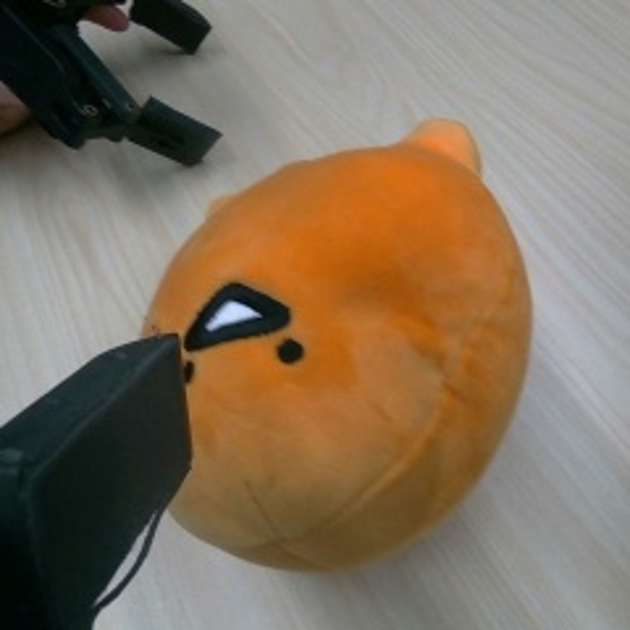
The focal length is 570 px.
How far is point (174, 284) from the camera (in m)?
0.154
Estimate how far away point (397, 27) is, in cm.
37.0
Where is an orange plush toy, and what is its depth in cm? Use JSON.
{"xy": [342, 300], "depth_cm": 14.1}
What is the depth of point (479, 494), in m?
0.224
